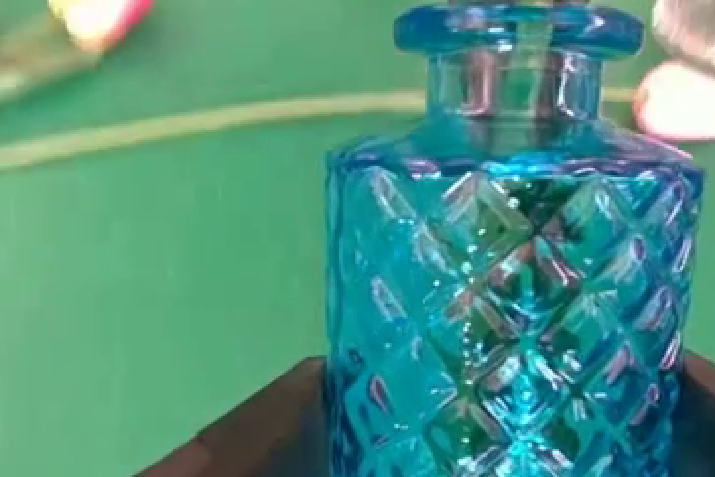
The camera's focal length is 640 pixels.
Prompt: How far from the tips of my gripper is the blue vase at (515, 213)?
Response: About 43 mm from the blue vase at (515, 213).

